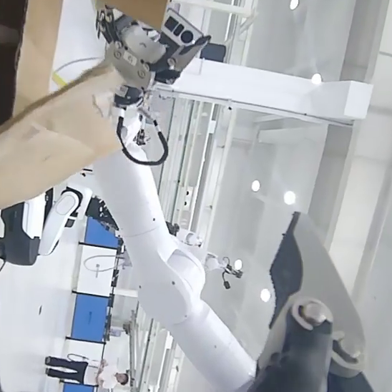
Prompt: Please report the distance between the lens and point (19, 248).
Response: 213.9 cm

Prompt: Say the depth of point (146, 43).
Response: 41.5 cm

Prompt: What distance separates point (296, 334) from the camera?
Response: 8.3 cm

